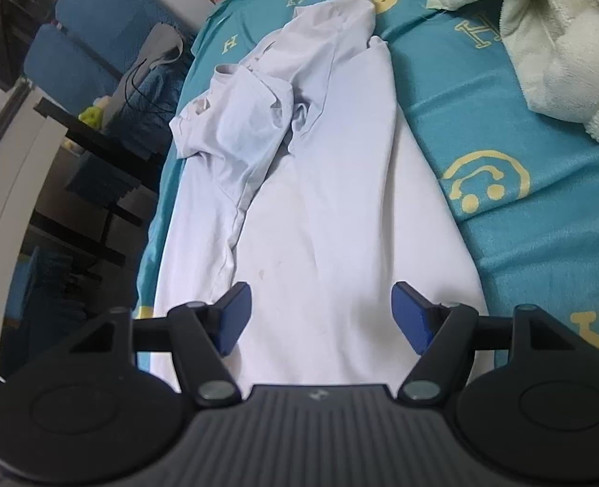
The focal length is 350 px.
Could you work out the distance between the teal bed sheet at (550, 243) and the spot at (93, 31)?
Approximately 1.616 meters.
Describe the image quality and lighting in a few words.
Slightly soft, with the left background darker
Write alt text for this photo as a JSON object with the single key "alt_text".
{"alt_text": "An open black gripper in front of a white garment laid on a teal sheet printed with yellow smiley faces and letters"}
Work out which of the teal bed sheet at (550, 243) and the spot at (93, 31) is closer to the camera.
The teal bed sheet is the nearer one.
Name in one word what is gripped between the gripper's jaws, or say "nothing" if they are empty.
nothing
